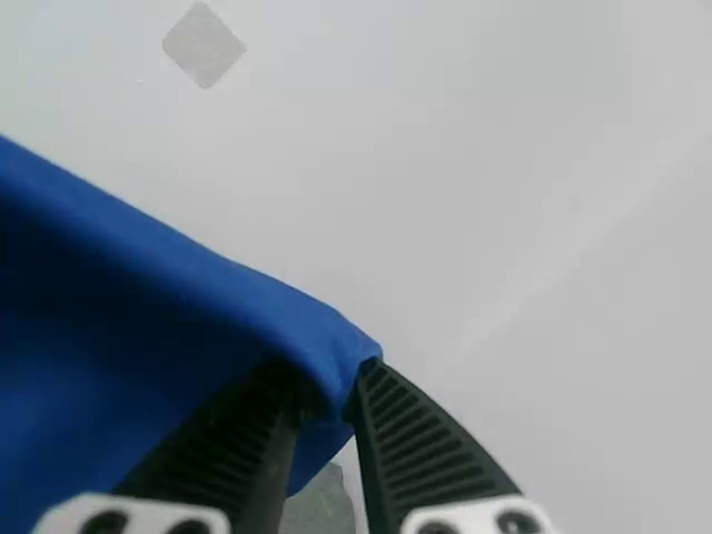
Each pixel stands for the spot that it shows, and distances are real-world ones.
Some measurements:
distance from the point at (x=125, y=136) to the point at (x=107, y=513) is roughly 47.5 centimetres
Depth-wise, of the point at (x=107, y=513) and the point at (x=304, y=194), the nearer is the point at (x=107, y=513).
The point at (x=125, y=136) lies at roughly 47.5 centimetres from the camera.
